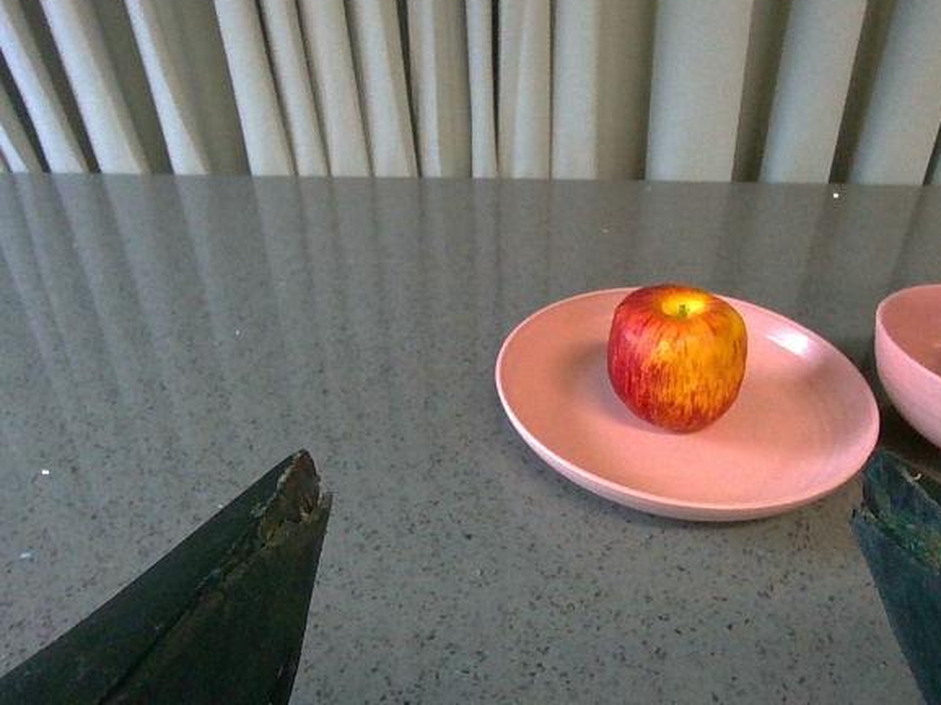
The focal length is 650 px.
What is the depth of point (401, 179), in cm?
73.8
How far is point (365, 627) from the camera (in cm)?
24.2
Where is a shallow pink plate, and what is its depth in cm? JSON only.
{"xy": [798, 435], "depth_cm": 33.3}
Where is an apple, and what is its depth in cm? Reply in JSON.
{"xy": [678, 339], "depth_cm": 30.5}
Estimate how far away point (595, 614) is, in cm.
24.7
